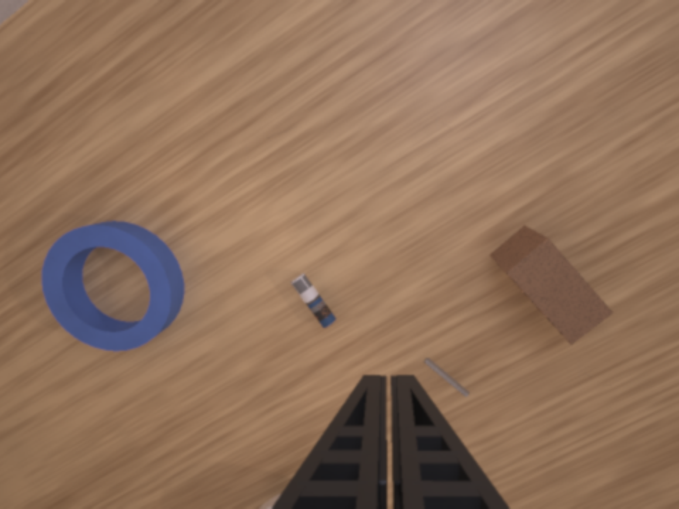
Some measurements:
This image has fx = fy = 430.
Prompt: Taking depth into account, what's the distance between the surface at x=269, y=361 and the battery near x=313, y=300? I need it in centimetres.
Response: 8.1

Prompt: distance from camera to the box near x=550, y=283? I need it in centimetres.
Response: 29.3

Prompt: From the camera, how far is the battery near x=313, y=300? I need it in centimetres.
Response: 36.8

